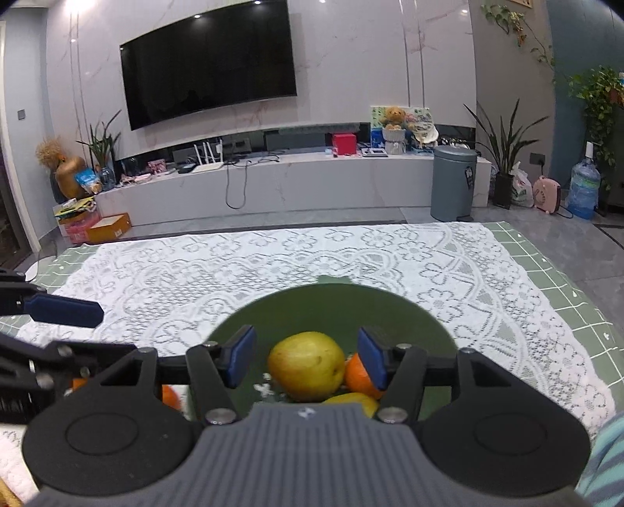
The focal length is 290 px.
Can you tell how far the surface at x=65, y=332 is from the camera? Measure in m. Number only. Answer: 0.35
The surface at x=488, y=181 is how far from the camera? Measure in m. Number only. Answer: 1.56
Report the point-to-point distance between the surface at x=61, y=190 and the surface at x=421, y=81. Measure in m. Number only. Answer: 2.94
